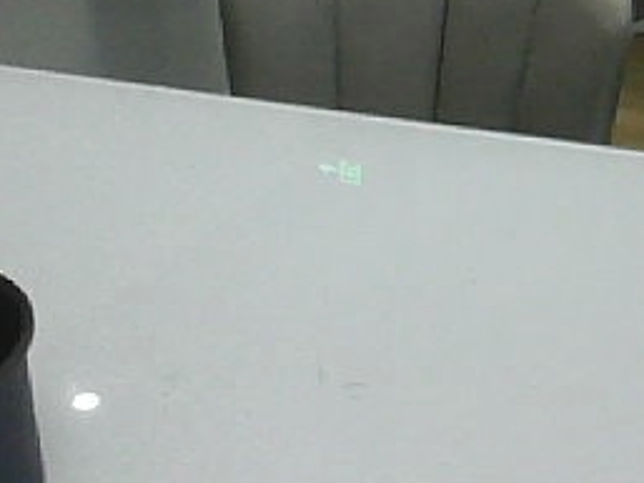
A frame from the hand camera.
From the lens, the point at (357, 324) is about 674 millimeters away.
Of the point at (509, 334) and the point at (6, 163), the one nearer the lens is the point at (509, 334).
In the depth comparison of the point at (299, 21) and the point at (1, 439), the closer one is the point at (1, 439).
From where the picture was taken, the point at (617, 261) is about 740 millimeters away.
